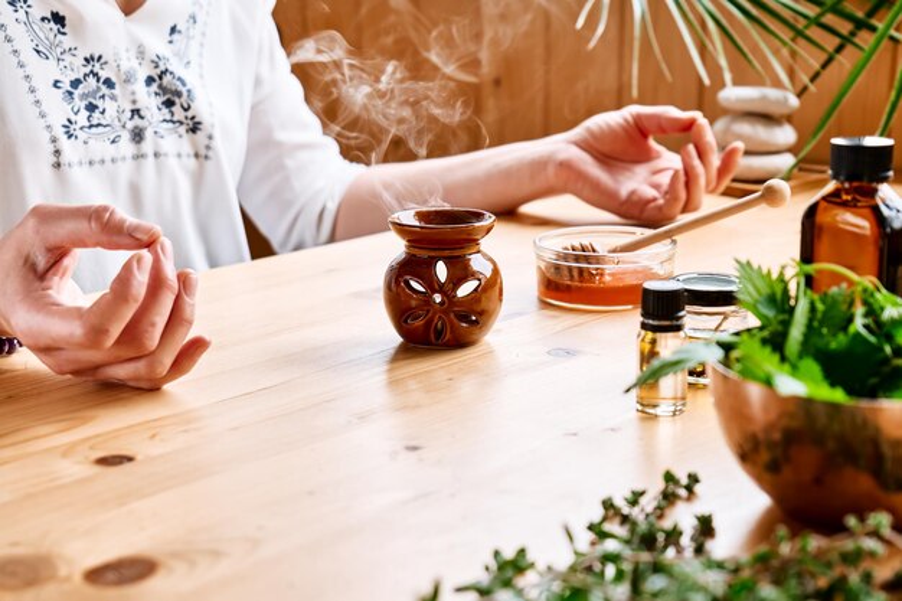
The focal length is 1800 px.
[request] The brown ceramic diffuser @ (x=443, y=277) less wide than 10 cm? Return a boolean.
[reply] true
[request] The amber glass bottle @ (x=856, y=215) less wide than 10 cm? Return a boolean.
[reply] true
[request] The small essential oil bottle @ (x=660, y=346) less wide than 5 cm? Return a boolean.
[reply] true
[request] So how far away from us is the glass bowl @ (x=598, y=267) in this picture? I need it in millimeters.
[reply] approx. 1164 mm
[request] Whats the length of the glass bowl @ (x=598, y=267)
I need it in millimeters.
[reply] approx. 88 mm
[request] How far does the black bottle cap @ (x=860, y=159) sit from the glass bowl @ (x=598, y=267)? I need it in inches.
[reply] approx. 10.1 in
